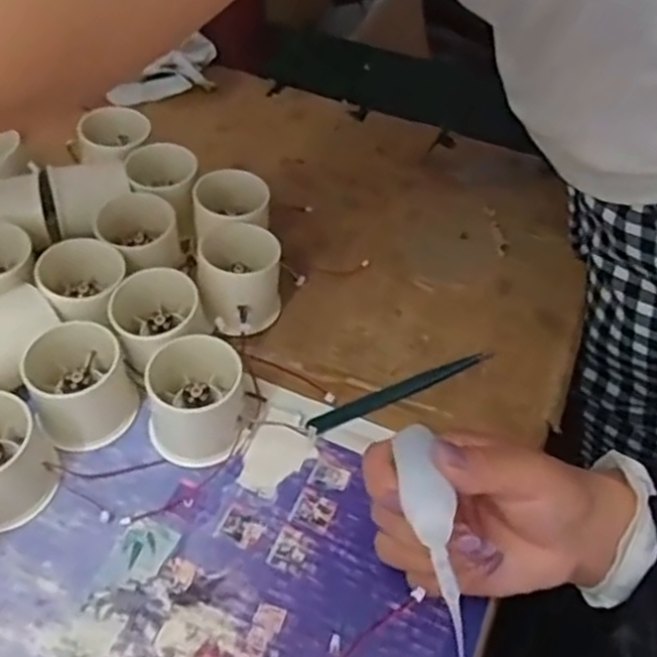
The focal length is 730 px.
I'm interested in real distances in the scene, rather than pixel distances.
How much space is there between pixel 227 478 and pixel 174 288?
0.381 ft

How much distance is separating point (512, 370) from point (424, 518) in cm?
19.4

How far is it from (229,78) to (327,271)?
256 mm

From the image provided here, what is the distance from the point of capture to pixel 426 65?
27.28 inches

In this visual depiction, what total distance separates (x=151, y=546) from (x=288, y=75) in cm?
46.7

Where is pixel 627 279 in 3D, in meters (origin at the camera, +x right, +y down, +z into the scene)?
(0.183, -0.031, 0.444)

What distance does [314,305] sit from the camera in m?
0.488

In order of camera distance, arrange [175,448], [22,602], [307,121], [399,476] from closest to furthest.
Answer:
[399,476] → [22,602] → [175,448] → [307,121]

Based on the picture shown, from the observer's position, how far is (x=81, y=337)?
1.399ft

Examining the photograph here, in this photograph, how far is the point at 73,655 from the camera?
345mm

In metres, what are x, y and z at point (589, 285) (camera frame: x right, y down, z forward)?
(0.178, -0.030, 0.498)

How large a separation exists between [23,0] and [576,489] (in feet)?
1.014

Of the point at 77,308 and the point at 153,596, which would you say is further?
the point at 77,308

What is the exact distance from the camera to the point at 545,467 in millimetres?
332

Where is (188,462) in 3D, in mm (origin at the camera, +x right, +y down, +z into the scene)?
(-78, 74, 409)

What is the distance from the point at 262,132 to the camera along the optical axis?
2.012 ft

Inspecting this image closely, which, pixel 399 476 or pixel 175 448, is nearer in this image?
pixel 399 476

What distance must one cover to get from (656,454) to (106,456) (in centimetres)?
38.4

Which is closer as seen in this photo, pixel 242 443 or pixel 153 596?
pixel 153 596

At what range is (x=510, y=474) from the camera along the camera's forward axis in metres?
0.318

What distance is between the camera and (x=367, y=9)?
1.016m

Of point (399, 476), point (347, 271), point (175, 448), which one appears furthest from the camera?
point (347, 271)

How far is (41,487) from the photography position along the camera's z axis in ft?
1.237
